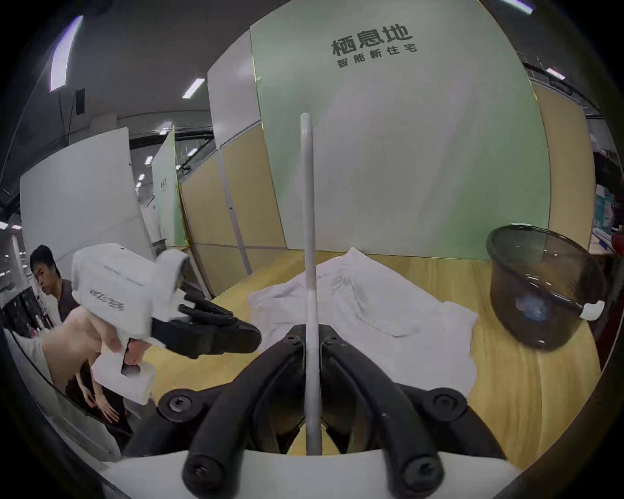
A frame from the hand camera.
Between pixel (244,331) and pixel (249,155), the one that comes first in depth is pixel (244,331).
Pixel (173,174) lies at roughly 152.9 cm from the camera.
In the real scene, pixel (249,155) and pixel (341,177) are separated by 52.6 cm, point to point.
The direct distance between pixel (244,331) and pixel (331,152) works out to 64.8 cm.
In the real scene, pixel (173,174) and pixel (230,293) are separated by 179.2 cm, point to point.
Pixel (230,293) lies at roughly 62.6 cm from the camera.
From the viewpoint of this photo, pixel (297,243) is 88.3 cm away.
